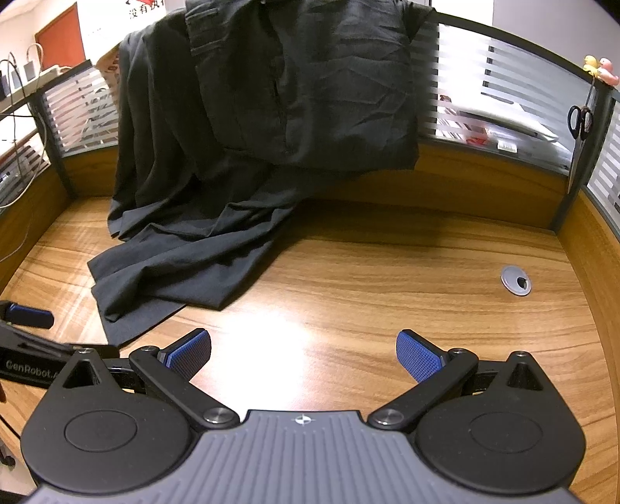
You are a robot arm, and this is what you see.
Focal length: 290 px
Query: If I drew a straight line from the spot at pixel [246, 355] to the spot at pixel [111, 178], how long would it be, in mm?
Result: Roughly 514 millimeters.
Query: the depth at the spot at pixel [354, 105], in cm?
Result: Depth: 29.1 centimeters.
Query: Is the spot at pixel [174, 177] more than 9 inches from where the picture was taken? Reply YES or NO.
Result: YES.
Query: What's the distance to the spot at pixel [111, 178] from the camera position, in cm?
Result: I'd say 52.7 centimeters.
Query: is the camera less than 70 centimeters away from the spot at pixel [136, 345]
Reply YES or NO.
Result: YES.
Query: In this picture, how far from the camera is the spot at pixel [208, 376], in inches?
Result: It's about 11.1 inches away.
